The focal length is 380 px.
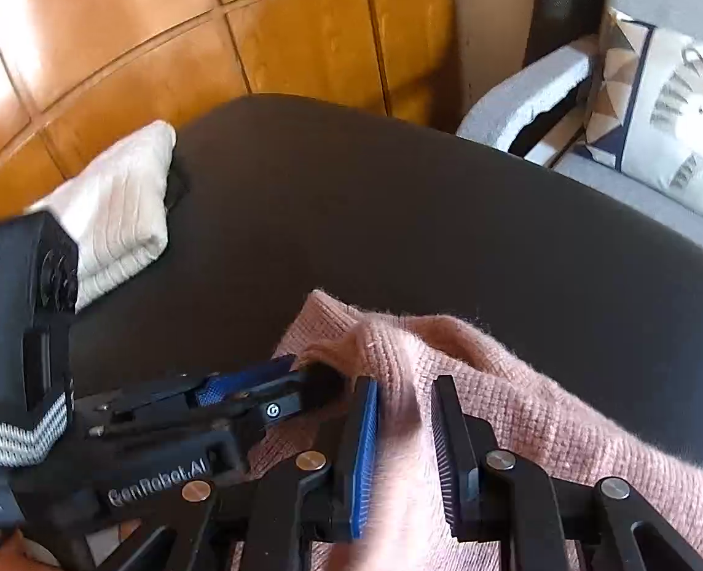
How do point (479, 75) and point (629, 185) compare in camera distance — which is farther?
point (479, 75)

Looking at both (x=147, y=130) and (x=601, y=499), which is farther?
(x=147, y=130)

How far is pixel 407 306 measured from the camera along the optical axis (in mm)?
227

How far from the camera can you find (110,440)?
0.10 metres

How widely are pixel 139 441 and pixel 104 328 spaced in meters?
0.23

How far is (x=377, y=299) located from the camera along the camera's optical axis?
0.24 metres

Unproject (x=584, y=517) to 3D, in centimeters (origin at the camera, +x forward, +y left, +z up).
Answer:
(5.7, -4.7, -4.9)

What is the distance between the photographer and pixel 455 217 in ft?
0.88

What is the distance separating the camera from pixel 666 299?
0.596 feet

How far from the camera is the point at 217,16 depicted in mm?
553

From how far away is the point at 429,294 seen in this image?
0.23m

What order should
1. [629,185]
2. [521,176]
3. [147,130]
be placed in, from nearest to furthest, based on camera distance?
[521,176] < [147,130] < [629,185]

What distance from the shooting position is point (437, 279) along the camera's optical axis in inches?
9.29

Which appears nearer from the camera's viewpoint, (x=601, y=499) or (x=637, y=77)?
(x=601, y=499)

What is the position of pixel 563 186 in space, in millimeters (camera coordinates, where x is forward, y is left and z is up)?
(265, -169, 82)

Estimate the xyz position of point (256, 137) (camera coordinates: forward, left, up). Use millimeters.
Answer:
(432, 120, 179)

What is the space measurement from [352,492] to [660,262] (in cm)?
25.5

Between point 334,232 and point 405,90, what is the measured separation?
89.2 cm

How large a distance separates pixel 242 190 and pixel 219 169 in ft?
0.24

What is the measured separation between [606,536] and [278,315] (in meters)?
0.22

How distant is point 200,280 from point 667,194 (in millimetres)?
679

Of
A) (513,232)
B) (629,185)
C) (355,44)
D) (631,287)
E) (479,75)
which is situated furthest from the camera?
(479,75)

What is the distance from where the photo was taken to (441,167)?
0.31 metres
